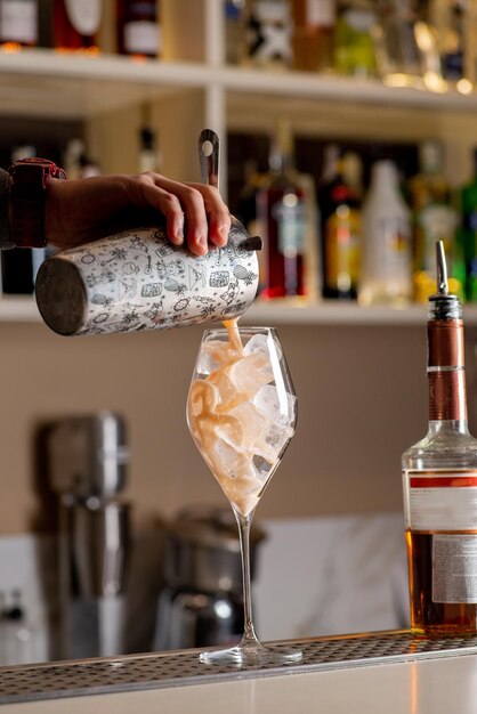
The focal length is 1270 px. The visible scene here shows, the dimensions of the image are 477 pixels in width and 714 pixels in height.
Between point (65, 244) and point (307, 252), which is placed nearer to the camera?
point (65, 244)

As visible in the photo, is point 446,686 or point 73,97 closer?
point 446,686

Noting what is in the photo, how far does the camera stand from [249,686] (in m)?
0.80

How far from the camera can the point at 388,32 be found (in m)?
2.20

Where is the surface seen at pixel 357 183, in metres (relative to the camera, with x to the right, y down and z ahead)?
(0.22, -0.32, 2.30)

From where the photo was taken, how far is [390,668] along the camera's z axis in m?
0.85

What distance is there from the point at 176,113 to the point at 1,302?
0.43m

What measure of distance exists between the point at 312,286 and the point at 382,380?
324 mm

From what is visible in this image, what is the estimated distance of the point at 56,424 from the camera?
2078 millimetres

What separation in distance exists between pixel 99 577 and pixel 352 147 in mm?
944

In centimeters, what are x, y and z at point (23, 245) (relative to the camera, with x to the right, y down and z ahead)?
(-19, -10, 109)

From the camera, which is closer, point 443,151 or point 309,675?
point 309,675

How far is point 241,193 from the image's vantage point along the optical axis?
2.21 metres

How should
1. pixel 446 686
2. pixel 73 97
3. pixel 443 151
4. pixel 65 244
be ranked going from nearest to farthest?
pixel 446 686 < pixel 65 244 < pixel 73 97 < pixel 443 151

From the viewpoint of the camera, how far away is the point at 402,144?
2.44 metres

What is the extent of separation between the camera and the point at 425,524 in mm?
957

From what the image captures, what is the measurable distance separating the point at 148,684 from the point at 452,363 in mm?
336

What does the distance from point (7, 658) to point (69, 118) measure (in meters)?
0.89

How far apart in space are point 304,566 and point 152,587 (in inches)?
11.6

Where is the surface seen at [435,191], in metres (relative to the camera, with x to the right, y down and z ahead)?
(0.36, -0.30, 2.32)

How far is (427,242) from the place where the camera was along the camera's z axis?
225 centimetres

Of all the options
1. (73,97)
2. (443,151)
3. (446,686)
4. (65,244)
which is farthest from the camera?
(443,151)

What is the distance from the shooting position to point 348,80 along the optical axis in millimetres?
2066
